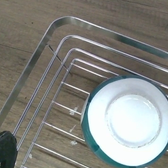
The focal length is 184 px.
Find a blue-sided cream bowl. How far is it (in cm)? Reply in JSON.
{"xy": [129, 119], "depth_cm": 18.7}
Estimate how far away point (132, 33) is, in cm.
31.4
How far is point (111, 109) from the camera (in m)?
0.190
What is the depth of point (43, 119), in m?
0.261
